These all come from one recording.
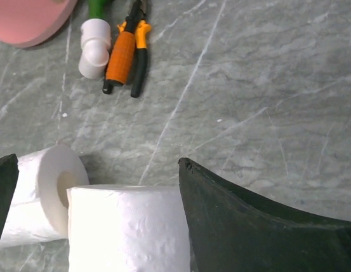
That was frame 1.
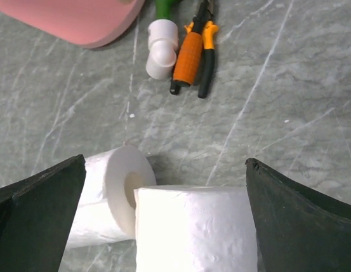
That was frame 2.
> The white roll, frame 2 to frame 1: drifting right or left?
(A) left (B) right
(A)
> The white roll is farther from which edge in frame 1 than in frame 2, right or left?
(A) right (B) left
(A)
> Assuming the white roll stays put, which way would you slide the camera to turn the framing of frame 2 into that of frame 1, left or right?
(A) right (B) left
(A)
